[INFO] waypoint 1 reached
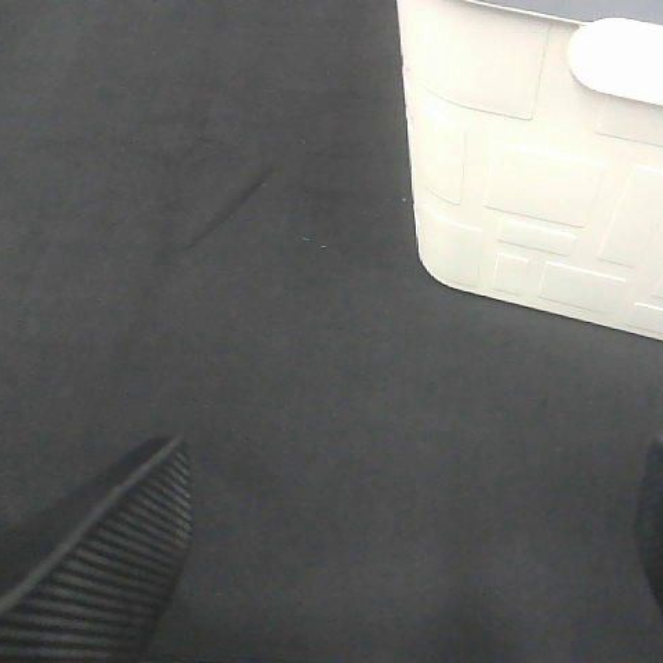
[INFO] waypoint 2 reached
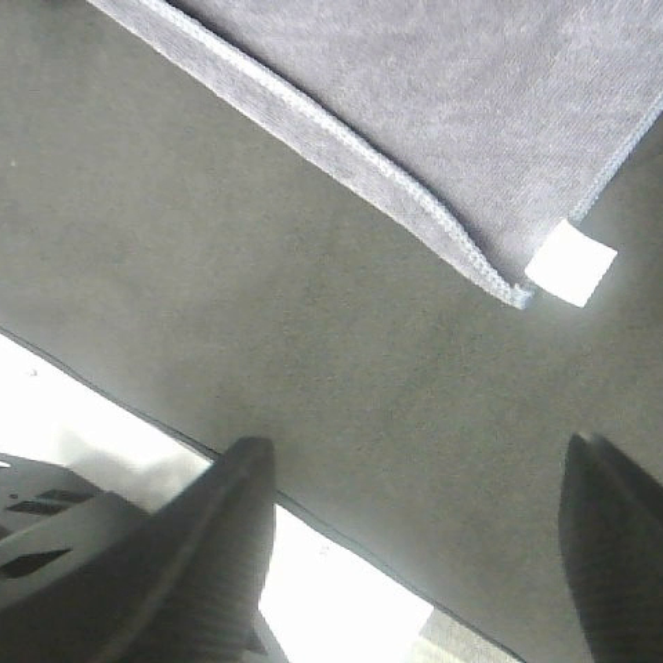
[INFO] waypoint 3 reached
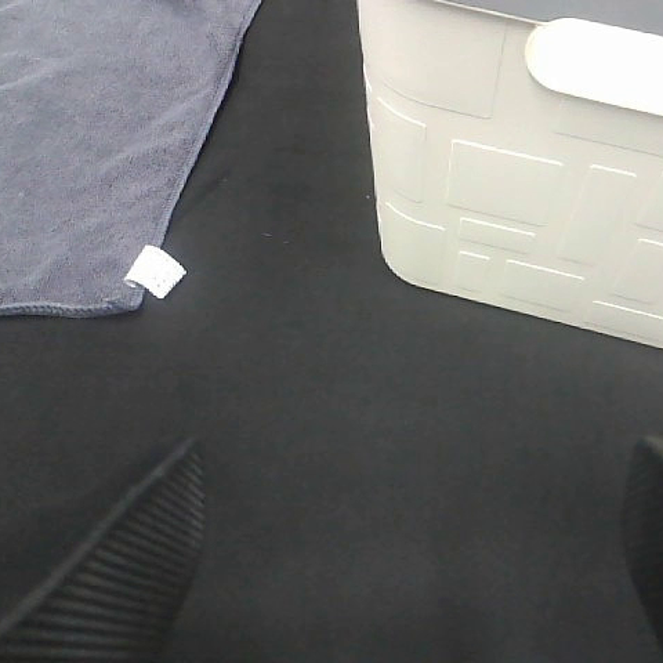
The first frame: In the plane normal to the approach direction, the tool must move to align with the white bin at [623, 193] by 8.9 centimetres right and 1.4 centimetres up.
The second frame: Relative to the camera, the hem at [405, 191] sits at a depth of 27.3 centimetres.
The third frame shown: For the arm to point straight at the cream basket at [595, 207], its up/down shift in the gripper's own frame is 0.7 centimetres up.
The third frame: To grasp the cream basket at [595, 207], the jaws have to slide right.
